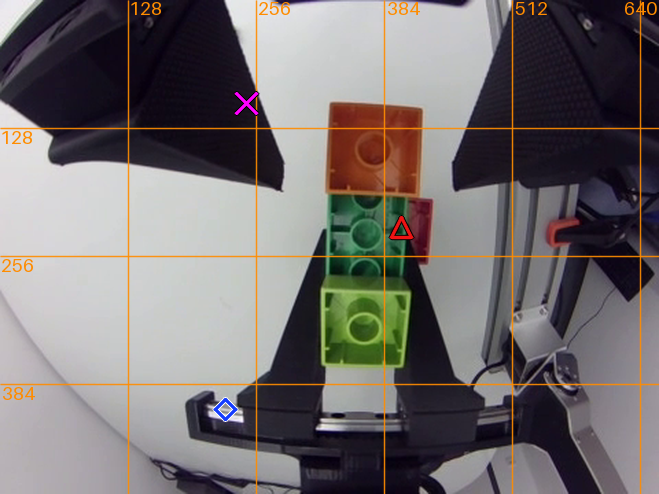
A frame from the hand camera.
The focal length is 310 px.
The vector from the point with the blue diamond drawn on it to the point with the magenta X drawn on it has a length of 13 cm.
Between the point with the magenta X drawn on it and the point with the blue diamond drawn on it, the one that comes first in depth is the point with the magenta X drawn on it.
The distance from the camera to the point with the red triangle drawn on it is 12 cm.
